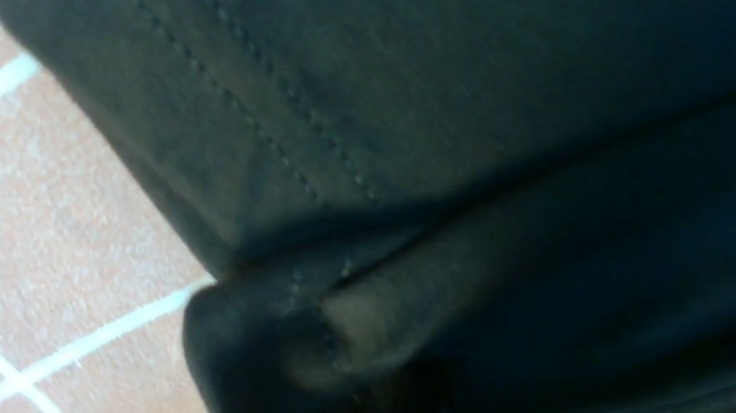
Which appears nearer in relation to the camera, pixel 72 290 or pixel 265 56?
pixel 265 56

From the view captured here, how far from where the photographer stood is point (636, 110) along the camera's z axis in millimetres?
97

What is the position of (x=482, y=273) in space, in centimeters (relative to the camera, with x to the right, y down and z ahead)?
(1.6, 0.9, 10.2)

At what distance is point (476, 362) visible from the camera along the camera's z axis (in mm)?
108

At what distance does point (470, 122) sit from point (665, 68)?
24 millimetres

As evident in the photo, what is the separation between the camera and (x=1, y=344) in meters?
0.12

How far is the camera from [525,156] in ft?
0.33

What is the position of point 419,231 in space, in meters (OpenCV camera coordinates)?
(0.007, 0.003, 0.104)

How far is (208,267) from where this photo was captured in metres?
0.11

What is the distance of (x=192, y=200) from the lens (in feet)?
0.34

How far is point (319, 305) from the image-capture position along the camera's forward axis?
0.11 metres

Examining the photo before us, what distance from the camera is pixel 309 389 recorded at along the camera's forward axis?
11.2 cm

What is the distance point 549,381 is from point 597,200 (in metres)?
0.03

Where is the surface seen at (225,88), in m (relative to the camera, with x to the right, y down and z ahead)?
(-0.018, -0.015, 0.095)

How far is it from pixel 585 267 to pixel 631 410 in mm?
25

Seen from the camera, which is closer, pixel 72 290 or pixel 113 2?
pixel 113 2

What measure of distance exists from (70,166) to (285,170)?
0.101 ft

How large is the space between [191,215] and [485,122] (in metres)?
0.04

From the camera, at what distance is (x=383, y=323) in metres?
0.10
